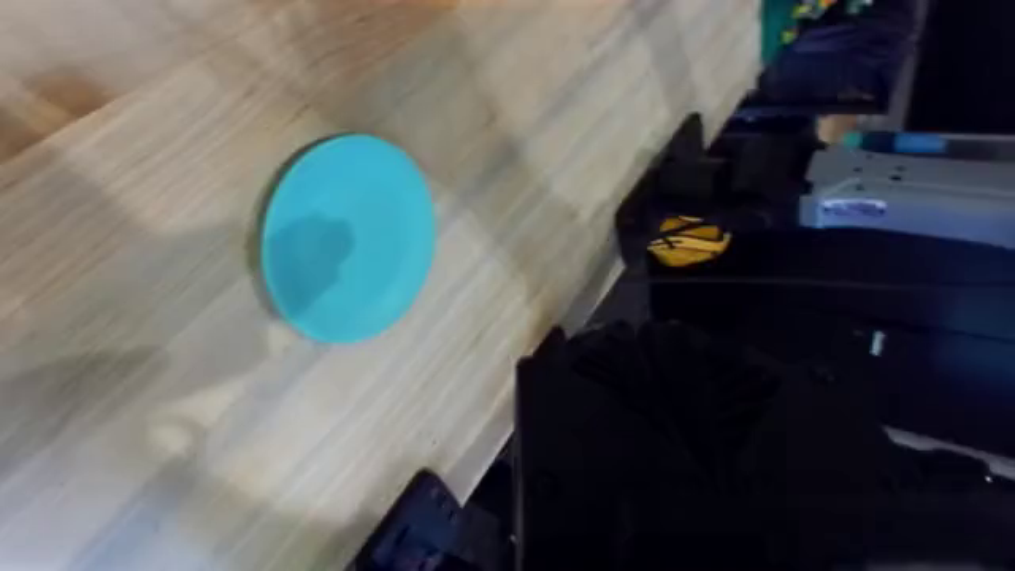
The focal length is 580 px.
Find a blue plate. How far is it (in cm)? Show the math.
Position in the image: (351, 227)
Edges: (348, 135), (348, 341)
Size in the image = 341 − 135 = 206 px
Physical size ≈ 11.5 cm
Distance from the camera = focal length × physical size ÷ size in the image = 580 × 11.5 ÷ 206 = 32.4 cm
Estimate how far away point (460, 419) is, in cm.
43.9
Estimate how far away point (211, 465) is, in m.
0.289
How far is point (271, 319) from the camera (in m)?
0.300
